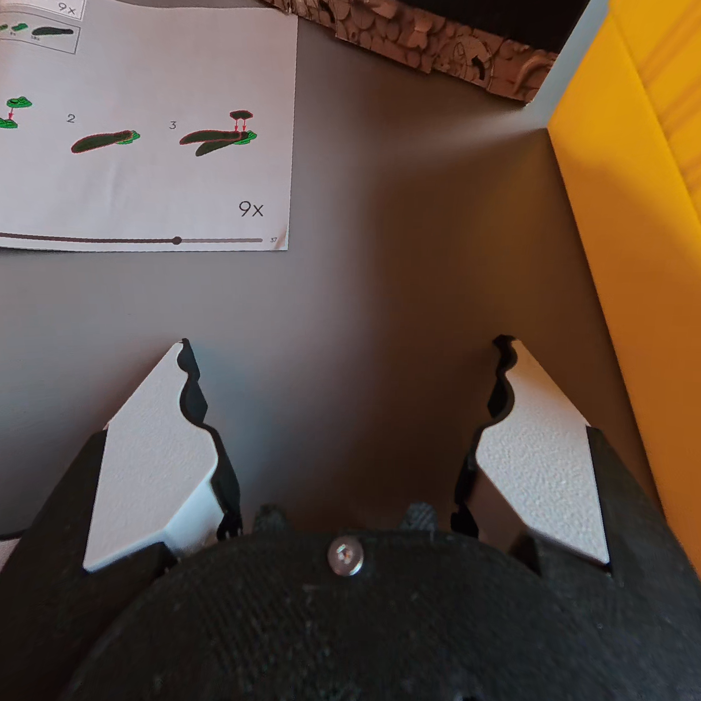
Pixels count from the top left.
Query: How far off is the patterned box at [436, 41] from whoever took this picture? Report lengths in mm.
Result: roughly 164 millimetres
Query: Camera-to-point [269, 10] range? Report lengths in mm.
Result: roughly 191 millimetres
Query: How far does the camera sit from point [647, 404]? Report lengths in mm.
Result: roughly 125 millimetres
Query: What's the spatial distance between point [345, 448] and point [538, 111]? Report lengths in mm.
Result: roughly 222 millimetres
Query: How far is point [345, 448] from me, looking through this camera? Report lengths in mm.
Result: roughly 133 millimetres
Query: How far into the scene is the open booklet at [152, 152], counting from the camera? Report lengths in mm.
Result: roughly 167 millimetres
